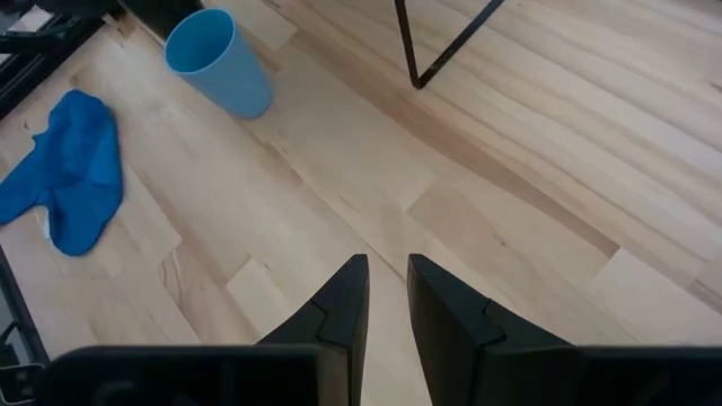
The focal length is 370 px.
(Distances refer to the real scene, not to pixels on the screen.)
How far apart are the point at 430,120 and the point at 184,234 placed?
0.295 meters

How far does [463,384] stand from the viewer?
0.211 feet

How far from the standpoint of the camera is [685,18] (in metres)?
0.346

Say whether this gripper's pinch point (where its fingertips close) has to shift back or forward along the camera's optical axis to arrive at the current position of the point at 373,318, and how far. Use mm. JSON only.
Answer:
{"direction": "forward", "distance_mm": 219}

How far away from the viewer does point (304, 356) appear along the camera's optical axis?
0.035m

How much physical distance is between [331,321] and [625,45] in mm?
426

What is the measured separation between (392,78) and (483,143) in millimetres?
127

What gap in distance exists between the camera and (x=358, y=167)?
38.2 cm

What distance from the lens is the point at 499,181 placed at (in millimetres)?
341

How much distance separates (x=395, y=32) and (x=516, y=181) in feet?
0.738

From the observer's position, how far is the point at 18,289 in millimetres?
445

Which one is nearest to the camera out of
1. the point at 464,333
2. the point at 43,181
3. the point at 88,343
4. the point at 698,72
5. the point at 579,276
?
the point at 464,333

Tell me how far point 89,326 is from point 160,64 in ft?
1.146

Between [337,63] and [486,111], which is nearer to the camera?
[486,111]

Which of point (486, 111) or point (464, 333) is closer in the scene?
point (464, 333)

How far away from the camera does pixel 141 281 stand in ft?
1.320

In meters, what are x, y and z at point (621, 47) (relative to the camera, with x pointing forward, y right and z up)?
(0.352, 0.253, 0.153)

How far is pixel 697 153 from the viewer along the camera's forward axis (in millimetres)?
306

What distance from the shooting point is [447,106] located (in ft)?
1.242

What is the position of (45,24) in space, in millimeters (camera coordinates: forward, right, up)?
(582, -500, 289)

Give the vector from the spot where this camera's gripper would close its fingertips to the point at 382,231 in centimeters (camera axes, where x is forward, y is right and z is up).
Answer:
(24.4, 1.2, -0.6)

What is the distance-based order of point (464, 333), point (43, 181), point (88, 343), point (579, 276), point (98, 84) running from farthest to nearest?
1. point (98, 84)
2. point (43, 181)
3. point (88, 343)
4. point (579, 276)
5. point (464, 333)

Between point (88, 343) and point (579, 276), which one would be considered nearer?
point (579, 276)

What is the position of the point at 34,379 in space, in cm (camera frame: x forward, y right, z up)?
(36.7, -32.7, -17.5)

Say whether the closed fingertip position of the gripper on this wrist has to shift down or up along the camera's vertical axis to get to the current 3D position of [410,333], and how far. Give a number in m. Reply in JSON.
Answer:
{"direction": "down", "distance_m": 0.092}

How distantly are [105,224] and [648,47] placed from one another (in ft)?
2.018

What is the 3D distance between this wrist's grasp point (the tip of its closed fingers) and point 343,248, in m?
0.250
